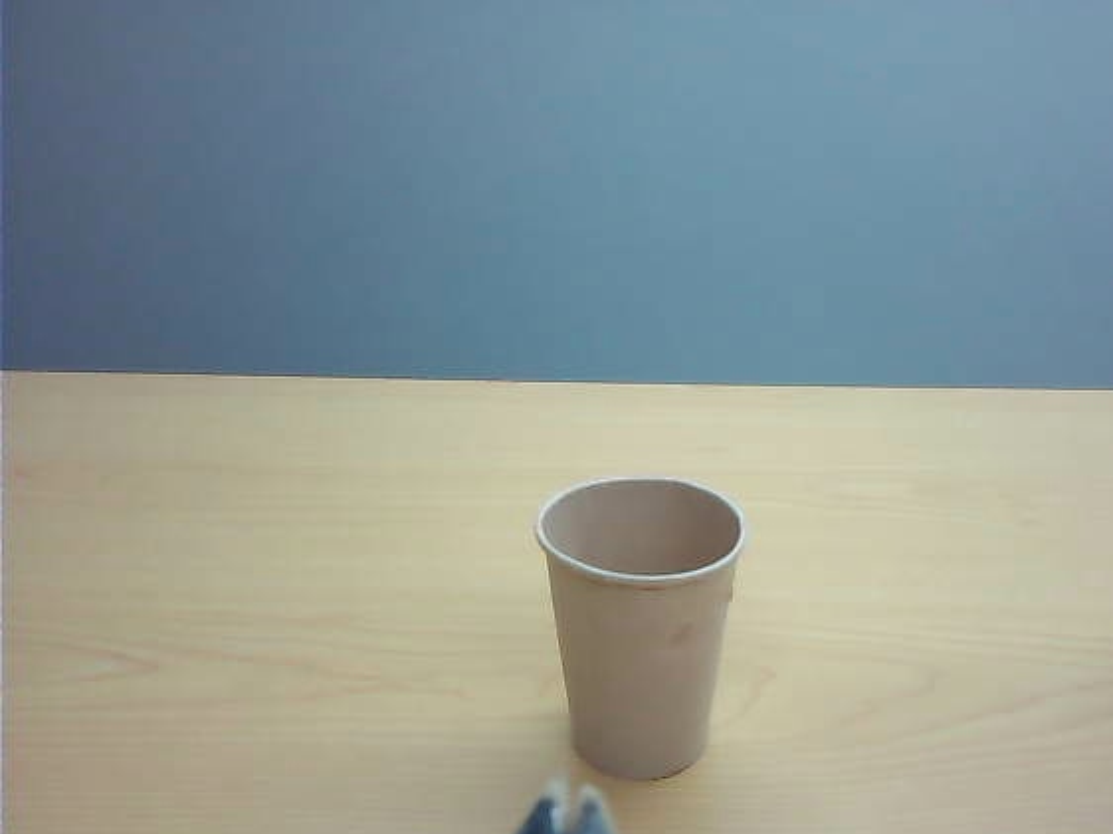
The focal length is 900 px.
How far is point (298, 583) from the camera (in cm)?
44.7
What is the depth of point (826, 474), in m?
0.572
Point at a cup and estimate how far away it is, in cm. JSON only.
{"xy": [640, 625], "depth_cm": 28.7}
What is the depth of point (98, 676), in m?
0.379
